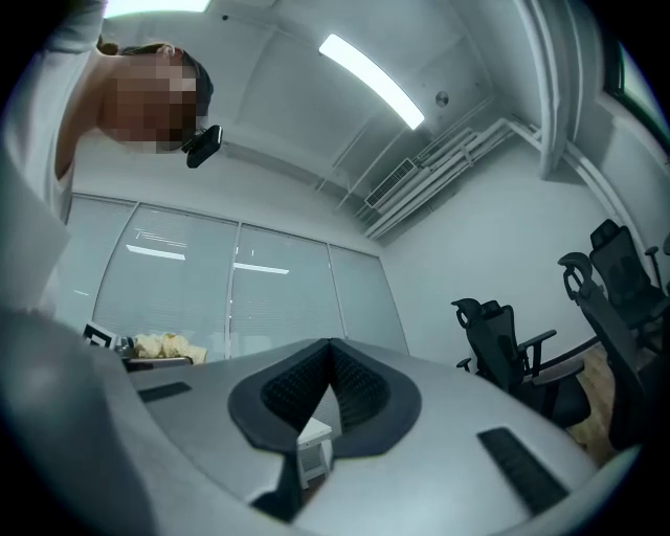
The camera sees the surface at [421, 132] at a depth of 6 ft.
Along the camera's viewing axis, the surface at [274, 250] is 5 ft out.
Of the surface at [327, 118] and the surface at [405, 221], the more remote from the camera is the surface at [405, 221].
In this photo, of the surface at [473, 230] and the surface at [387, 216], the more distant one is the surface at [387, 216].
The surface at [405, 221] and the surface at [421, 132] are 5 ft apart.
